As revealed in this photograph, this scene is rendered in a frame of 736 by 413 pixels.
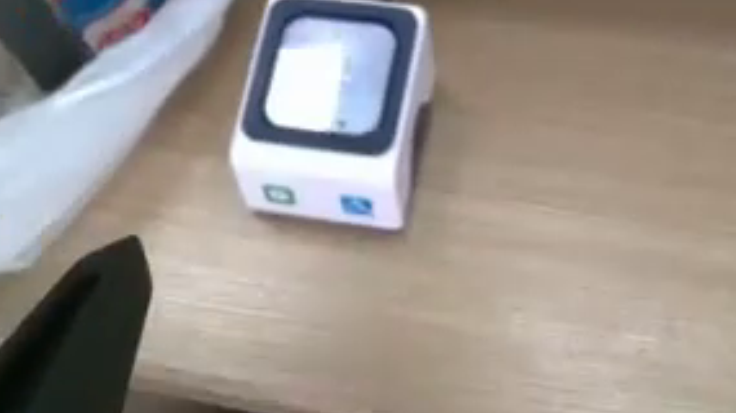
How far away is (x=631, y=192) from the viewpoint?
19.19 inches

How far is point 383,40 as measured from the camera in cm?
47.6

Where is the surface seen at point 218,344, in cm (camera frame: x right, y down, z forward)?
(-8.3, 7.7, 46.9)

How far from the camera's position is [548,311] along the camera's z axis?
45.8cm

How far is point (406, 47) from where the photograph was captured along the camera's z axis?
47.1 cm

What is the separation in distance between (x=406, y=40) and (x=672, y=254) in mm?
189

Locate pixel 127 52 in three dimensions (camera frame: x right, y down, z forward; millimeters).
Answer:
(-136, -86, 502)

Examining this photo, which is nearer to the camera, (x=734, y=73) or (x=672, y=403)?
(x=672, y=403)

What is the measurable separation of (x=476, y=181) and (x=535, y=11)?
5.15 inches

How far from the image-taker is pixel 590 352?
44.5 centimetres

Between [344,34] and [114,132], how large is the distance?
14.2cm

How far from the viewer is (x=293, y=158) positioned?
460 millimetres

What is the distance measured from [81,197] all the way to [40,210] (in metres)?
0.03

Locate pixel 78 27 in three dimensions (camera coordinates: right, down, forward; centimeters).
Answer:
(-17.3, -10.7, 53.5)

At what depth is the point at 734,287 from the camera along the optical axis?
0.45m

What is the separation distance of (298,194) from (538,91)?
0.16 meters

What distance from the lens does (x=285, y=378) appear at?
0.46 m

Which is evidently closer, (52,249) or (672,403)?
(672,403)

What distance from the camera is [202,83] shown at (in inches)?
21.92

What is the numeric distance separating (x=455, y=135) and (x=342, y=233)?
9.3cm
